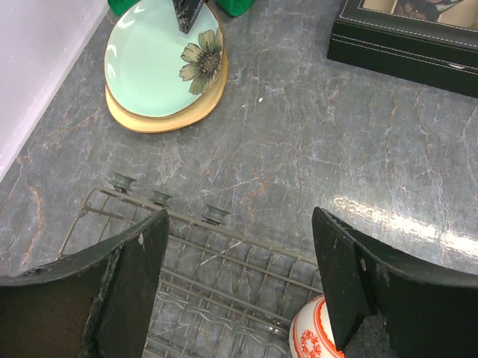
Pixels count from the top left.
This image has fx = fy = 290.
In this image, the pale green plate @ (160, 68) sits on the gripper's left.
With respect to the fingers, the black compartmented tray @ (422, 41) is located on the right.
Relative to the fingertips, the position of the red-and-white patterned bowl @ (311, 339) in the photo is lower.
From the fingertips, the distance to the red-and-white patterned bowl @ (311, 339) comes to 7.4 inches.
